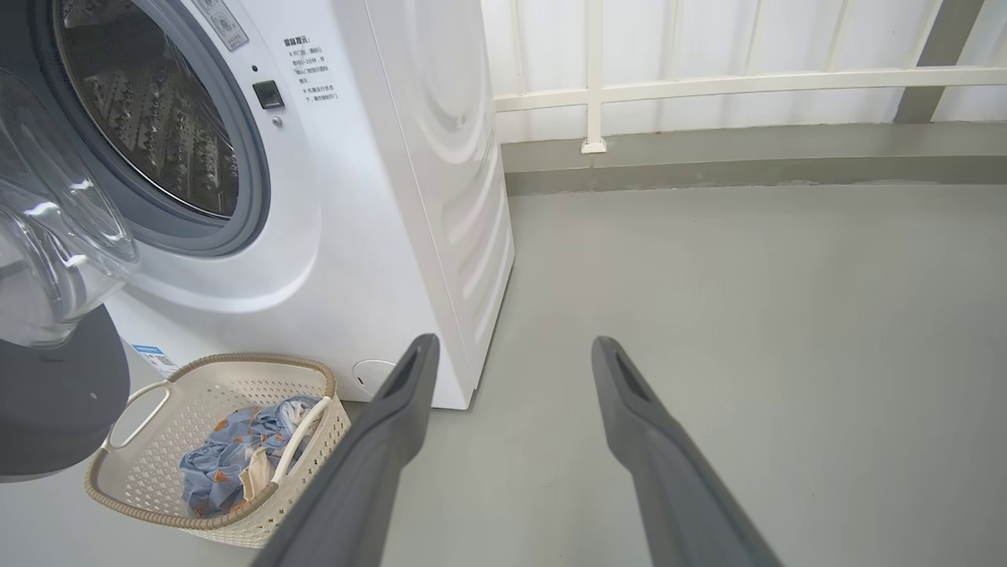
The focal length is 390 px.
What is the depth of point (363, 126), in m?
0.318
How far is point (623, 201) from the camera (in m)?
1.047
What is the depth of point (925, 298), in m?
0.623
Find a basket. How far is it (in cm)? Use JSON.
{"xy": [225, 383], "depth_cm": 58.6}
